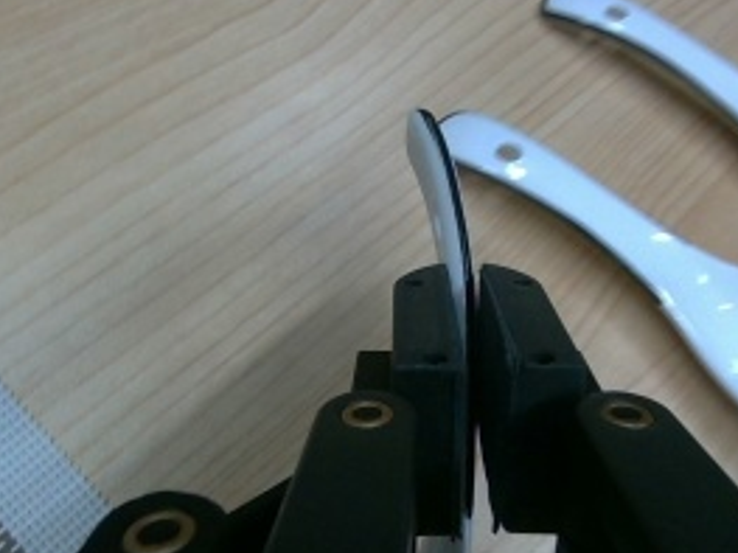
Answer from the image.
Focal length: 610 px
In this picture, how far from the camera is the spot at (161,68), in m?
0.153 meters

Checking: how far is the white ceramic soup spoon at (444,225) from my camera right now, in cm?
10.3 centimeters

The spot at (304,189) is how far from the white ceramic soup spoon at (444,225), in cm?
5.3 centimeters

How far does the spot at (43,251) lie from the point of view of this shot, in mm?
131 millimeters

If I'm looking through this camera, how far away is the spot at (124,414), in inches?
4.8 inches

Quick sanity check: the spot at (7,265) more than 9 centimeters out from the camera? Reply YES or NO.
YES

